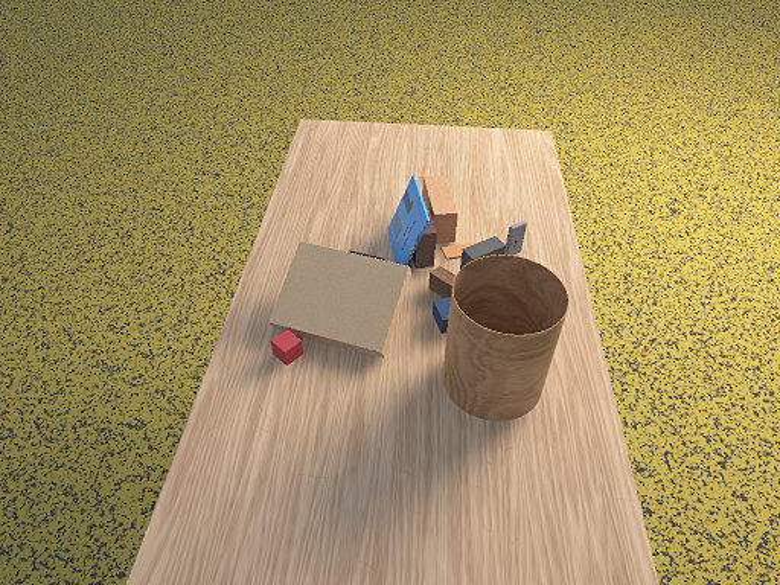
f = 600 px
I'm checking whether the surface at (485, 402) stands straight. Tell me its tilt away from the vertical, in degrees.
0

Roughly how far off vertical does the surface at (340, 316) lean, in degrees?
65

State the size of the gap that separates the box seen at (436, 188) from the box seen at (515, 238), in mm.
87

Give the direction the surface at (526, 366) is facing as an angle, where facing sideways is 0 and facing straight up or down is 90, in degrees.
0

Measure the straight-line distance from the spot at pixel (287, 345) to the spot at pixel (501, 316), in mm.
302

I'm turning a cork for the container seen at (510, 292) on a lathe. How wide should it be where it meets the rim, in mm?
136

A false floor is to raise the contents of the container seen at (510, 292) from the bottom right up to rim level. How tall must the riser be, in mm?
164

